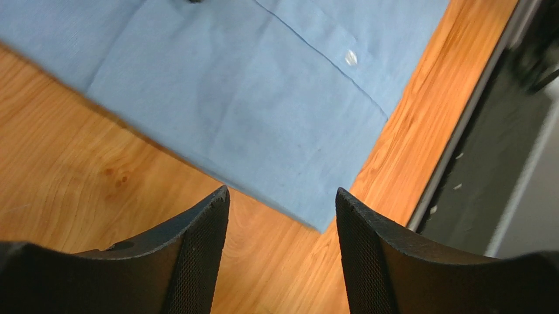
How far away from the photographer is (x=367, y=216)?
4.10 inches

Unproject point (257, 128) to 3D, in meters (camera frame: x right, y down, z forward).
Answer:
(-0.022, -0.026, 0.242)

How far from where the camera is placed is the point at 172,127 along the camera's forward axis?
0.713 feet

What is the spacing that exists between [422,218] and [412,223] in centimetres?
1.7

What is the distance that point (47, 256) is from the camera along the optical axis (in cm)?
3.9

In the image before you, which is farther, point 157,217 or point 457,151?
point 457,151

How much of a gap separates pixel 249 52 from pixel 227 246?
0.16 meters

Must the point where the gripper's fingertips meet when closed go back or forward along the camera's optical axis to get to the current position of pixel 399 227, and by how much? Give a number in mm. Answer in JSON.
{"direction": "back", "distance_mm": 55}

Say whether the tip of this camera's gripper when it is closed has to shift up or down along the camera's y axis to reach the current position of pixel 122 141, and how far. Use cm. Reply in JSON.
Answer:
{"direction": "up", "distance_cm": 3.3}

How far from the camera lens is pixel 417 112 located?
30.7 cm

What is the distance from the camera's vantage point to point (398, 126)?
0.30 meters

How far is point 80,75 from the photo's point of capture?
0.19 meters

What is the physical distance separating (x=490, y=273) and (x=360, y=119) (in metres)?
0.25

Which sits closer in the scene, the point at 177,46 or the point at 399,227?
the point at 399,227

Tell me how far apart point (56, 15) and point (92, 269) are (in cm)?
21.7

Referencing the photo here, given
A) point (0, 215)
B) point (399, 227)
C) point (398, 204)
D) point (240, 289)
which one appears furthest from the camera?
point (398, 204)

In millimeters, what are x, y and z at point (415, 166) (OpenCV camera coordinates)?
(146, 7, 312)

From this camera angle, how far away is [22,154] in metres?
0.18

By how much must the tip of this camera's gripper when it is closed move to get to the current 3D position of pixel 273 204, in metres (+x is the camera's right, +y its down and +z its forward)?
(-0.008, 0.021, 0.105)

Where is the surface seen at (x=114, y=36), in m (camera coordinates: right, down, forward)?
(-0.119, -0.087, 0.198)

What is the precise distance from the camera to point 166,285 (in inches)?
2.72

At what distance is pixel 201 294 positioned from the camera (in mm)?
99

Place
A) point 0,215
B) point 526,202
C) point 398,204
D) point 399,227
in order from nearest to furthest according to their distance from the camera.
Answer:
1. point 399,227
2. point 0,215
3. point 398,204
4. point 526,202

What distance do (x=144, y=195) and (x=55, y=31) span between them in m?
0.12

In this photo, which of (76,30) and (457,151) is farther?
(457,151)

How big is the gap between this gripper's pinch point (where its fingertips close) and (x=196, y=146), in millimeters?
106

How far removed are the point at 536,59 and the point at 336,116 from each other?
0.30 metres
